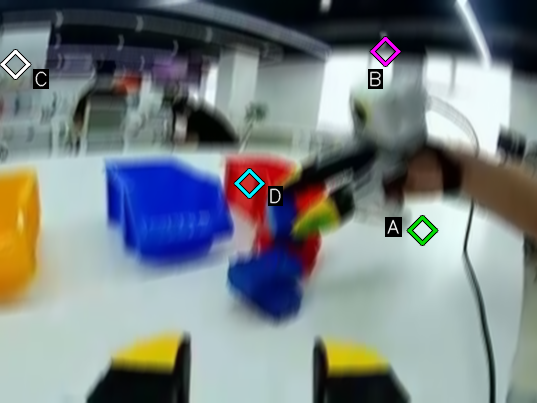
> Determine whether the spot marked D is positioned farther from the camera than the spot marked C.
nope
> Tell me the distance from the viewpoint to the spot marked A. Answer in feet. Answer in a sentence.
The photo places the spot marked A at a depth of 1.7 feet.
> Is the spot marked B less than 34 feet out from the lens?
yep
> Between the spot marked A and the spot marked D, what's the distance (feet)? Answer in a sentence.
The distance of the spot marked A from the spot marked D is about 1.1 feet.
